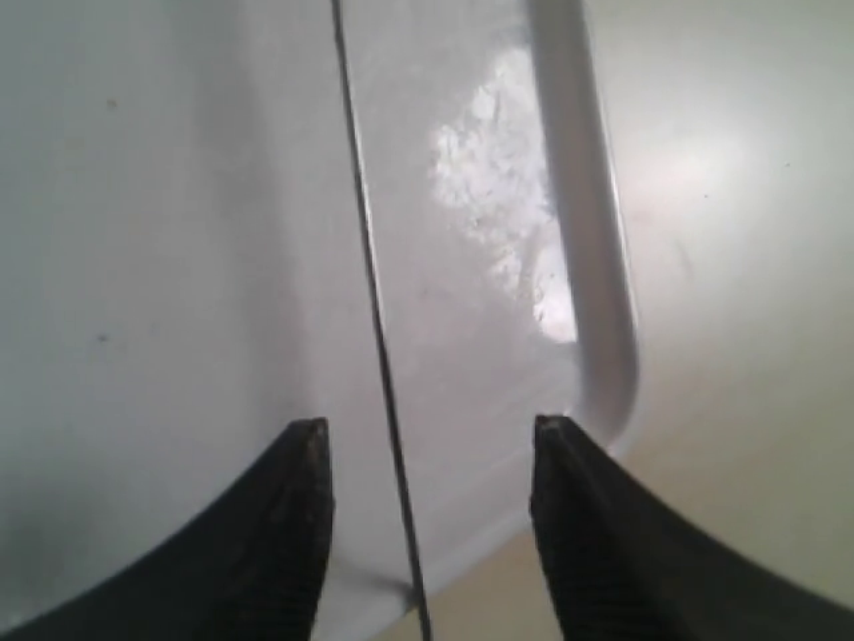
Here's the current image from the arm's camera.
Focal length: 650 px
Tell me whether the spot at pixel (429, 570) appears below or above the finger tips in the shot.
below

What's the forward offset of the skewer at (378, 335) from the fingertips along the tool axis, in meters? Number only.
0.049

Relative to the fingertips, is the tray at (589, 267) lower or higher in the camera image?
higher

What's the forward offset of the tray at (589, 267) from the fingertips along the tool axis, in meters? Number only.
0.101

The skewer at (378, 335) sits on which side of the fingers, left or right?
left

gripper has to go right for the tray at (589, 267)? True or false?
true

